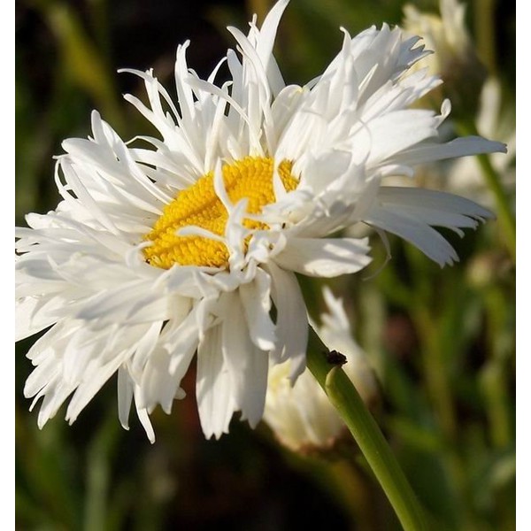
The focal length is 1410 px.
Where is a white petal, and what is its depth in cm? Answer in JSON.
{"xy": [288, 319], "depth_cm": 20.0}
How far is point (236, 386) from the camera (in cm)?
19.7
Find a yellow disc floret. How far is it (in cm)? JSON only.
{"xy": [212, 213], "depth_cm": 22.6}
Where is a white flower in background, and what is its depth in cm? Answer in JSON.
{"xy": [306, 395], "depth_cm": 26.8}
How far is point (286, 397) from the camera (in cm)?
26.8
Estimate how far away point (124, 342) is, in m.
0.21
